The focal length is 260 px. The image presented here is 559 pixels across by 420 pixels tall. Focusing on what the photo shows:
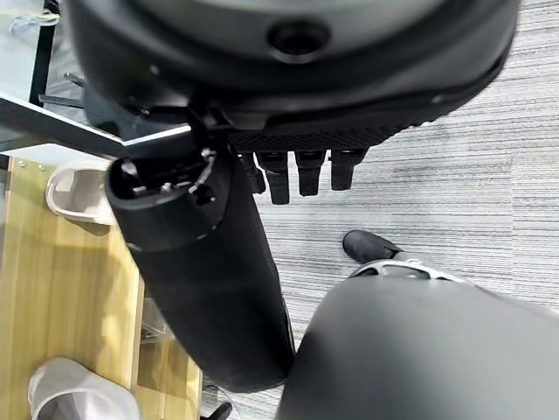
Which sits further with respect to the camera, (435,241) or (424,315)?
(435,241)

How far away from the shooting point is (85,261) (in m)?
0.465

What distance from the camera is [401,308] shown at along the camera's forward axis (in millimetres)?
109

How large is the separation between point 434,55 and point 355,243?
0.527 meters

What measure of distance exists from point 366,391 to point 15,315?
60.4cm

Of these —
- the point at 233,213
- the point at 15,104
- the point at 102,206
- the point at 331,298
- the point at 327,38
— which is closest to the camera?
the point at 327,38

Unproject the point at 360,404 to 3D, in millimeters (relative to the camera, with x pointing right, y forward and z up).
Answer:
(23, 73, -52)

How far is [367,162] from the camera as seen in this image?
1.897 ft

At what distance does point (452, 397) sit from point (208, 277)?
7.4 centimetres

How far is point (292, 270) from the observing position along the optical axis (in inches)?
24.38

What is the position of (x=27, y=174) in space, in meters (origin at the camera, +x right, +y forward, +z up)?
(-0.402, 0.426, 0.068)

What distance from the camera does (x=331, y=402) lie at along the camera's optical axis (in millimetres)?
76

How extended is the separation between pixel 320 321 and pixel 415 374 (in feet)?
0.129

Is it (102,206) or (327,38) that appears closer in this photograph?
(327,38)

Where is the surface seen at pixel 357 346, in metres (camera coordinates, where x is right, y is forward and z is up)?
(0.028, 0.092, -0.045)

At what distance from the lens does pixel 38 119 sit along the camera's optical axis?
0.298m

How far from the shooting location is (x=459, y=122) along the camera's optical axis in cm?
52.3

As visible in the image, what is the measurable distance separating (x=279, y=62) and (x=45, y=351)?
2.143ft

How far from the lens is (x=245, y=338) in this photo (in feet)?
0.273

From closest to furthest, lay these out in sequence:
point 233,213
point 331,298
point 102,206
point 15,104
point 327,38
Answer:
point 327,38
point 233,213
point 331,298
point 15,104
point 102,206

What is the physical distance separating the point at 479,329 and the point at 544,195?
0.560 m

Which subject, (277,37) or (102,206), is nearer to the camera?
(277,37)

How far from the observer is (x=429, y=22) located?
0.039 meters
